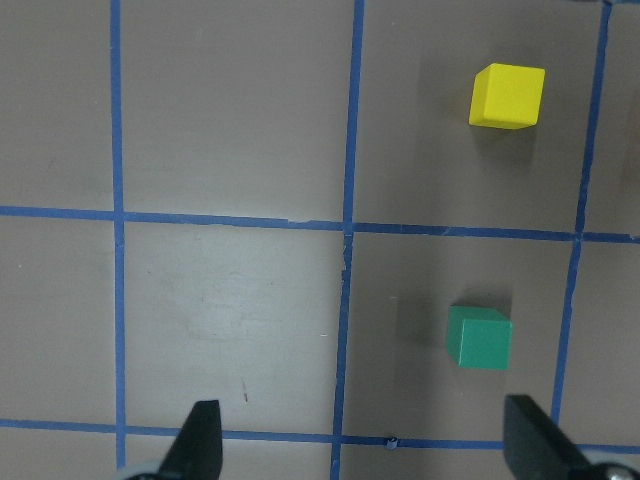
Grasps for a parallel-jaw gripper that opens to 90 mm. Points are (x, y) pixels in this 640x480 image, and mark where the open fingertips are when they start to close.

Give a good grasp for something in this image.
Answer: [[492, 145], [510, 53]]

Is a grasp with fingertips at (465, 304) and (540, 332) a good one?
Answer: No

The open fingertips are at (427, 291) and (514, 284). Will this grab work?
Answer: No

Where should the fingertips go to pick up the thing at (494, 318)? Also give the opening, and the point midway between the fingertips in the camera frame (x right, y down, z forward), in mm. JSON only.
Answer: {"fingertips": [[470, 373], [478, 292]], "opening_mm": 88, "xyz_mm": [157, 99, 485]}

